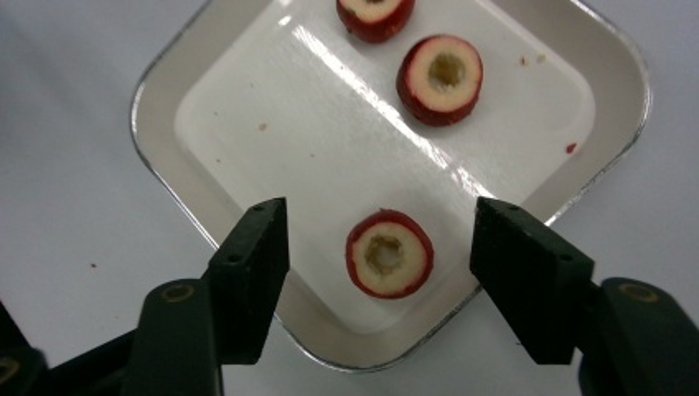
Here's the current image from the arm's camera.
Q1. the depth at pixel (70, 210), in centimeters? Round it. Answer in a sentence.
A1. The distance between the lens and pixel (70, 210) is 17 centimeters.

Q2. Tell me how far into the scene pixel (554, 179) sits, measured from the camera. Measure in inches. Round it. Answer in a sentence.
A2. Relative to the camera, pixel (554, 179) sits at a depth of 5 inches.

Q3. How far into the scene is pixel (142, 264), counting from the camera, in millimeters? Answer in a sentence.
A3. Pixel (142, 264) appears at a camera distance of 161 millimeters.

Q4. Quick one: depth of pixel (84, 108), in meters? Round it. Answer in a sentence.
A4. In camera coordinates, pixel (84, 108) has a depth of 0.17 meters.

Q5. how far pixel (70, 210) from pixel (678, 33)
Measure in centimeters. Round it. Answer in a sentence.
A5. A straight line from pixel (70, 210) to pixel (678, 33) would be 26 centimeters long.

